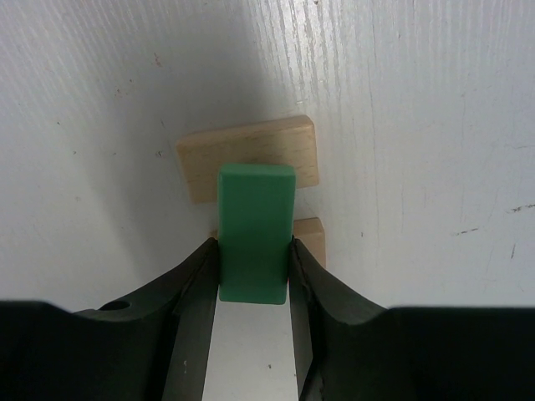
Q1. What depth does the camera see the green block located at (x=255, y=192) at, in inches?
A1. 5 in

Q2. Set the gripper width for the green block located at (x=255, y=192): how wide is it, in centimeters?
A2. 3 cm

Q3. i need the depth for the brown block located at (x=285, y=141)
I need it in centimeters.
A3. 14 cm

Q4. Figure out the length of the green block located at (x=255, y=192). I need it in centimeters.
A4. 6 cm

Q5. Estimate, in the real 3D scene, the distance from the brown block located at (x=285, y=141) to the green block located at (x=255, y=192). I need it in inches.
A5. 1 in

